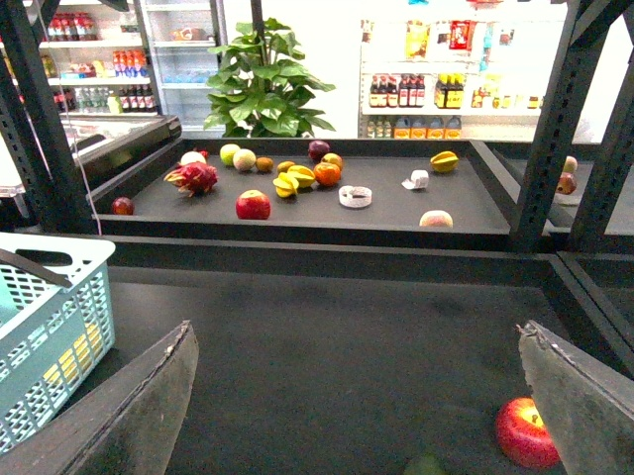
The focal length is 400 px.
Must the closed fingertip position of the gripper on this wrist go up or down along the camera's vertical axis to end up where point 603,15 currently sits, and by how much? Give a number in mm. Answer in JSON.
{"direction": "up", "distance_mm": 337}

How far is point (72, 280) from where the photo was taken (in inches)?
21.18

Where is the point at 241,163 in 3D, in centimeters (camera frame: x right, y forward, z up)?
(-27.1, 140.4, 28.0)

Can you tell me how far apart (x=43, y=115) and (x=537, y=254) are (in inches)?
41.49

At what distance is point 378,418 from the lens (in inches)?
21.83

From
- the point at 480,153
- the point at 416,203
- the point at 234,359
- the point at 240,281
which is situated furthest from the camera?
the point at 480,153

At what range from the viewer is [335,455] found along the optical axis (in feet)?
1.669

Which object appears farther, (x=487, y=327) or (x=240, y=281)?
(x=240, y=281)

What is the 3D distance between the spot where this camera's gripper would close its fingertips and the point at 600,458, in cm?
5.6

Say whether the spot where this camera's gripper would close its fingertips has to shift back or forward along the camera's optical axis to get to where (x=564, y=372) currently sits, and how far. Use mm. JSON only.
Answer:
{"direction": "back", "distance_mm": 18}

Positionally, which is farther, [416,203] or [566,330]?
[416,203]

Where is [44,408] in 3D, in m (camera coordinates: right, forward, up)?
(-0.374, 0.534, -0.227)

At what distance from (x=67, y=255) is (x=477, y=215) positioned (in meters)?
0.953

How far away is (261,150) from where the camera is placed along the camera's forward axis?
5.203 ft

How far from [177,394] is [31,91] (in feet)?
3.111

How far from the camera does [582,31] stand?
0.577 meters

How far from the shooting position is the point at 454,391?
588 millimetres

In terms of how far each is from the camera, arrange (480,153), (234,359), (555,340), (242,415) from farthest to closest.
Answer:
(480,153) → (234,359) → (242,415) → (555,340)

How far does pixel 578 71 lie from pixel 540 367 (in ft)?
2.370

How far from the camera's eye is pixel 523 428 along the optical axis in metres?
0.466

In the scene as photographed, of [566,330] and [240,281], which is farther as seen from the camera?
[240,281]

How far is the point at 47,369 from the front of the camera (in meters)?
0.524

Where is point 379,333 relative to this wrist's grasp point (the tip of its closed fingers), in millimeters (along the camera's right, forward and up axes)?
(102, 595, -139)

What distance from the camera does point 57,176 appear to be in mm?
878

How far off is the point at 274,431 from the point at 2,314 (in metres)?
0.516

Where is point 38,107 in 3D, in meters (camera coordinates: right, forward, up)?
(-0.573, 0.802, 0.278)
